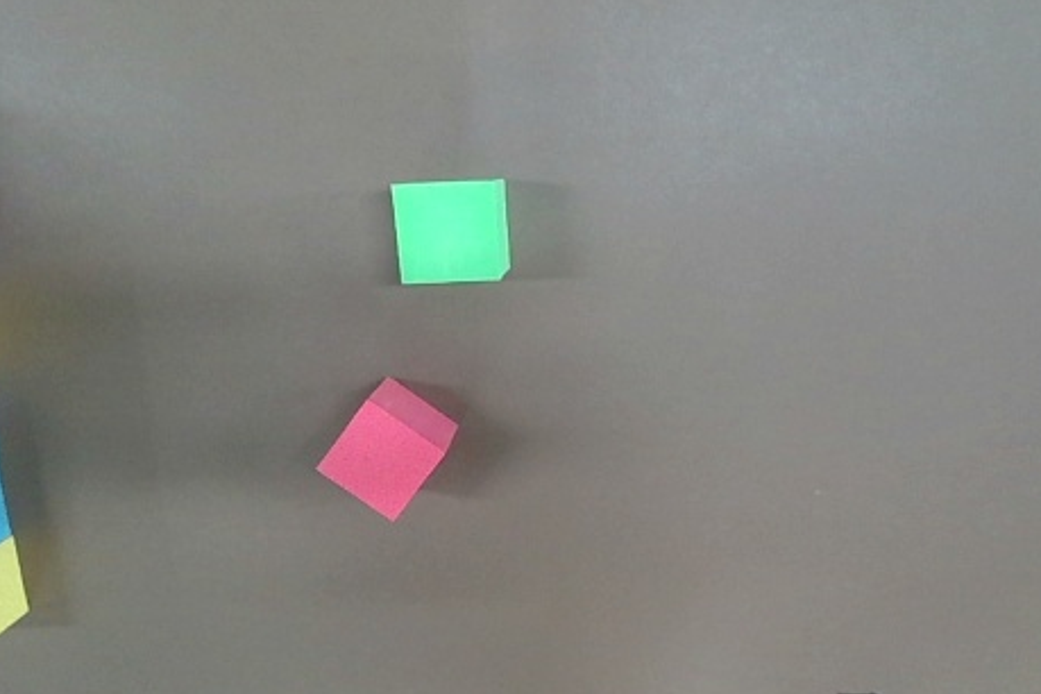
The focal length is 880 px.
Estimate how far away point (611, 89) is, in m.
0.57
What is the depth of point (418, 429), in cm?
56.4
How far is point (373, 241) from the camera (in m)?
0.58
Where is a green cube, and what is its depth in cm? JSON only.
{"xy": [452, 225], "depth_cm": 52.7}
